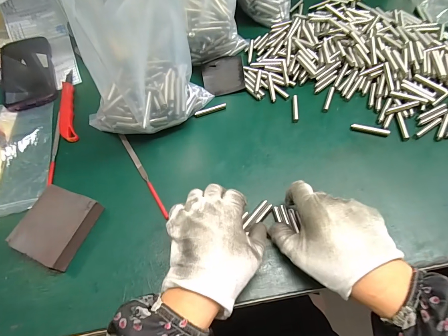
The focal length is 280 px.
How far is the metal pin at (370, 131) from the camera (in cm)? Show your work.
Edges: (350, 126), (389, 134)
Physical span across the line of sight ≈ 5.4 cm
Span in pixels = √((389 - 350)² + (134 - 126)²) = 40 px
Depth = focal length × physical span / span in pixels = 280 × 5.4 / 40 = 37.8 cm
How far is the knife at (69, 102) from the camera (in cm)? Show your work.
Edges: (67, 73), (73, 142)
Physical span across the line of sight ≈ 10.8 cm
Span in pixels = √((73 - 67)² + (142 - 73)²) = 69 px
Depth = focal length × physical span / span in pixels = 280 × 10.8 / 69 = 43.8 cm
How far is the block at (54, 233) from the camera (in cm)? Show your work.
Edges: (74, 192), (33, 259)
Physical span across the line of sight ≈ 9.1 cm
Span in pixels = √((74 - 33)² + (259 - 192)²) = 79 px
Depth = focal length × physical span / span in pixels = 280 × 9.1 / 79 = 32.3 cm
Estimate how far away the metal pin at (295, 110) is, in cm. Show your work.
Edges: (294, 94), (296, 122)
Physical span across the line of sight ≈ 4.0 cm
Span in pixels = √((296 - 294)² + (122 - 94)²) = 28 px
Depth = focal length × physical span / span in pixels = 280 × 4.0 / 28 = 40.0 cm
